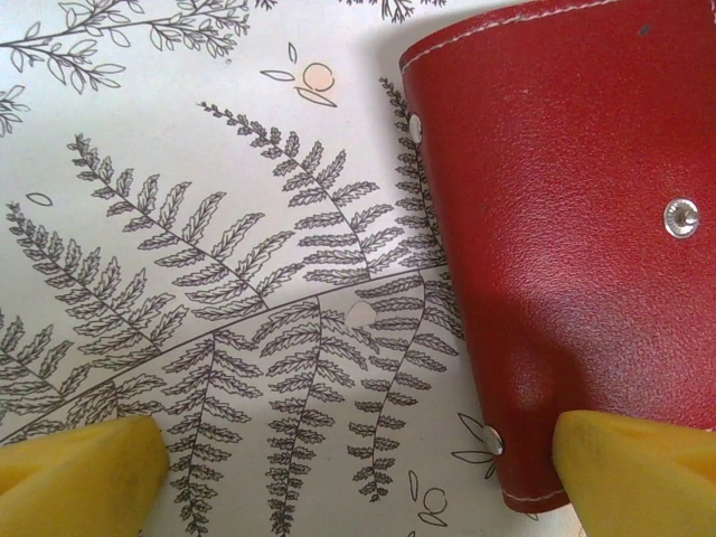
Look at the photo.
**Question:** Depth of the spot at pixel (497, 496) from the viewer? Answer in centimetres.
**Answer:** 10.4

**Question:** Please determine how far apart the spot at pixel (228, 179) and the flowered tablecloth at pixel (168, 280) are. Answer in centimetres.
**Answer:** 2.6

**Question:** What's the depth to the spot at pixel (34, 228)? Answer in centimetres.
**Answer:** 9.3

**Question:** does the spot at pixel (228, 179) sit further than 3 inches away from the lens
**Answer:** yep

